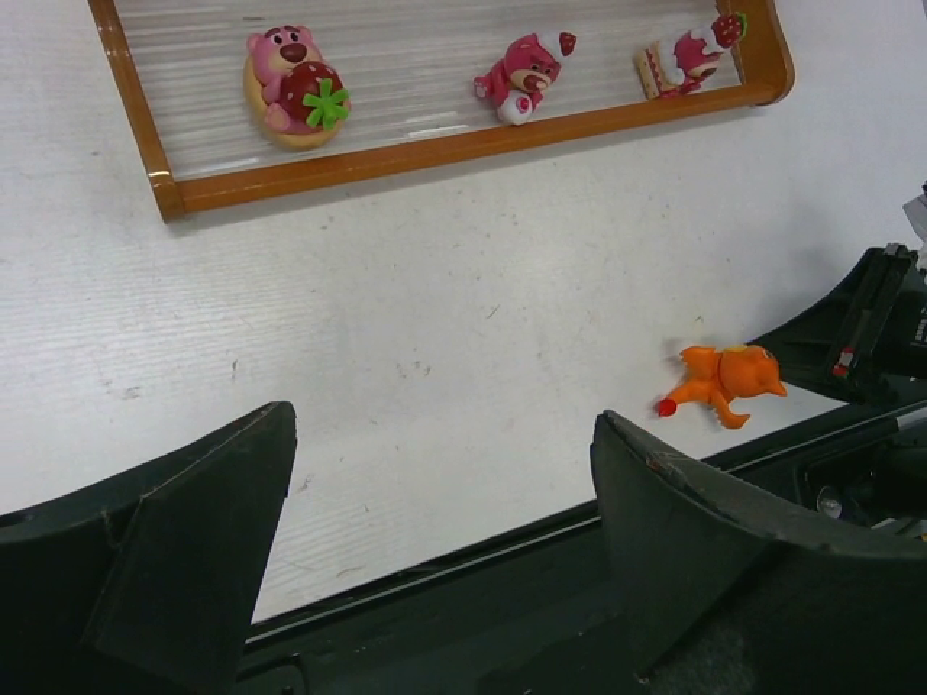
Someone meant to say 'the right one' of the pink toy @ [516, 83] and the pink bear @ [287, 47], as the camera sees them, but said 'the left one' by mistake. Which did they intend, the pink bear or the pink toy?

the pink toy

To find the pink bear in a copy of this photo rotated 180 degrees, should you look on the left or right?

right

